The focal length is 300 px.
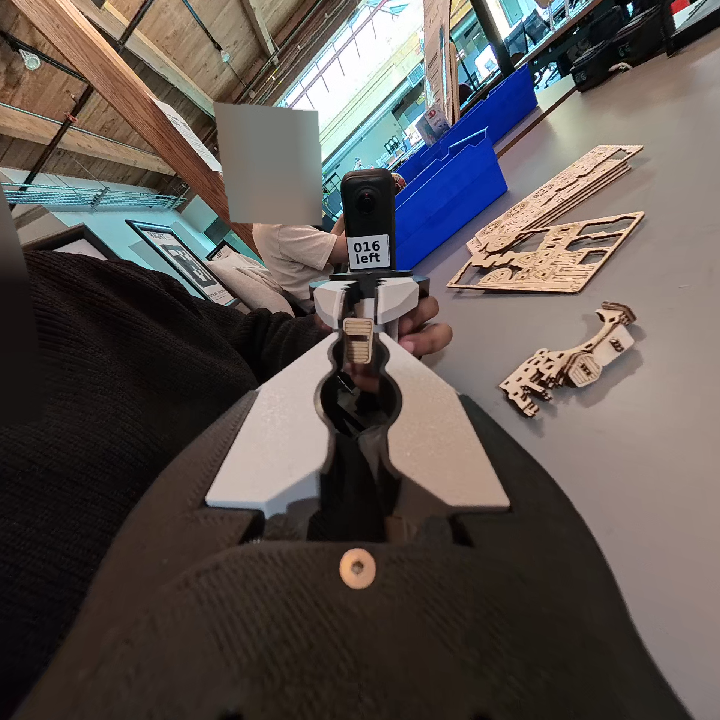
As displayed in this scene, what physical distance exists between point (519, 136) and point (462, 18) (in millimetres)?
5830

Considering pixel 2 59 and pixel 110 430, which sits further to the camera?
pixel 2 59

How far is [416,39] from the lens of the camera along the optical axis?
473.7cm

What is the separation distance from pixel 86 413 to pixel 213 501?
212 mm

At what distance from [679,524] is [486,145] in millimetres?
549

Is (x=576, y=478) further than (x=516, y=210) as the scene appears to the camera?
No

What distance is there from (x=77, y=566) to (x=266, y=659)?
0.21 metres

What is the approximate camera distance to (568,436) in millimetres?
169

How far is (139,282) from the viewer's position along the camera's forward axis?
1.019 ft

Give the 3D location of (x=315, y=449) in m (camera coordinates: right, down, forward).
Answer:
(-0.011, 0.022, 0.075)

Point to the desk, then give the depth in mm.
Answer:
[642,448], 142 mm

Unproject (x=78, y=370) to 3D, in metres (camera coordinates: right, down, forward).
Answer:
(-0.205, 0.008, 0.220)

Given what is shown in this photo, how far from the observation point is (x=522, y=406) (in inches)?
7.41

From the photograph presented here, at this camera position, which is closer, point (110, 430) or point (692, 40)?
point (110, 430)

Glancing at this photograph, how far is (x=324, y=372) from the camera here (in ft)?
0.34

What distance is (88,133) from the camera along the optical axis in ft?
11.57

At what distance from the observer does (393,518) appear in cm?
29.2

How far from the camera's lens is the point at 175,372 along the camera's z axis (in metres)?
0.28
